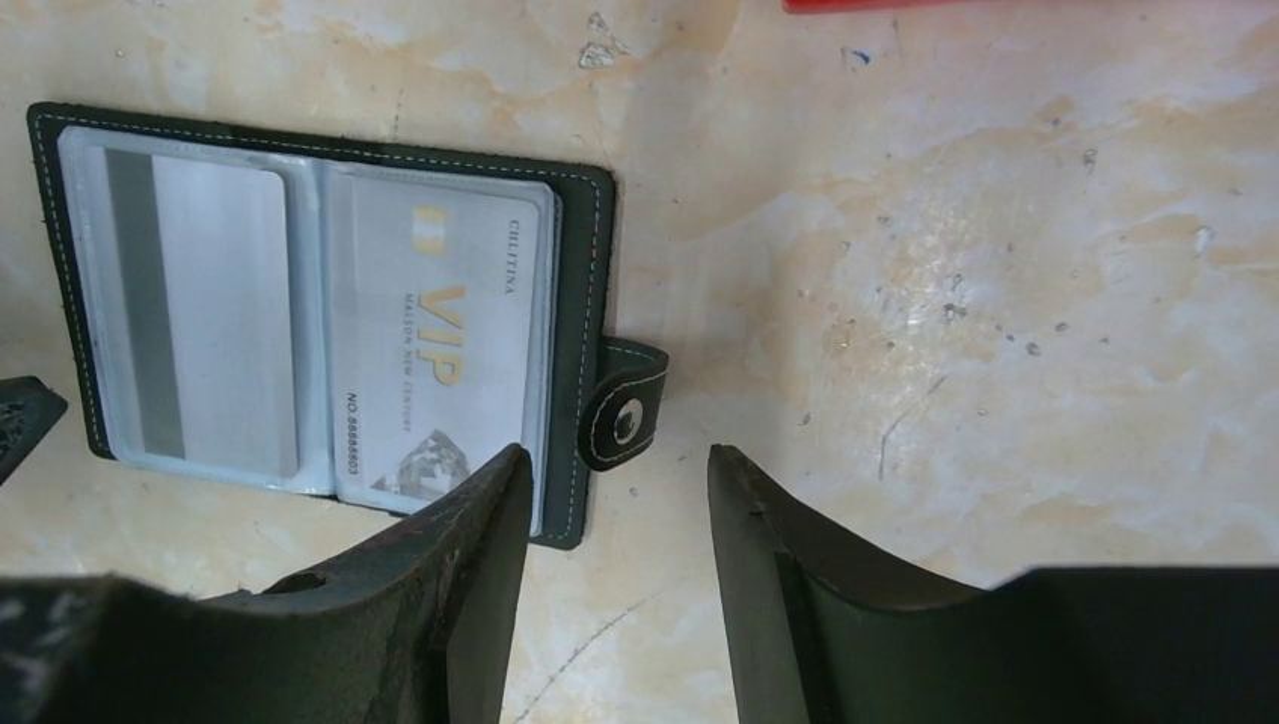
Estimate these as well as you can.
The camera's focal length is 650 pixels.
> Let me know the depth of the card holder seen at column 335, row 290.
6.6 in.
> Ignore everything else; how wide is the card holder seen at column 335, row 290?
3.9 in.
